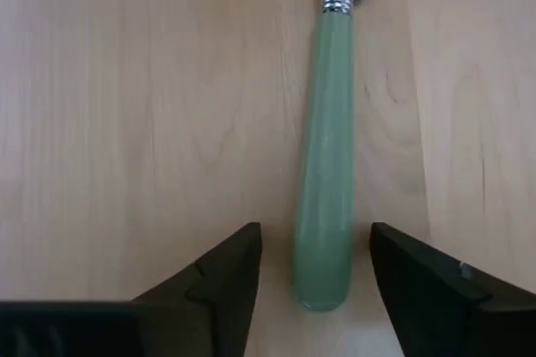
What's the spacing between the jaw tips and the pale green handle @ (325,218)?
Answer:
0.6 inches.
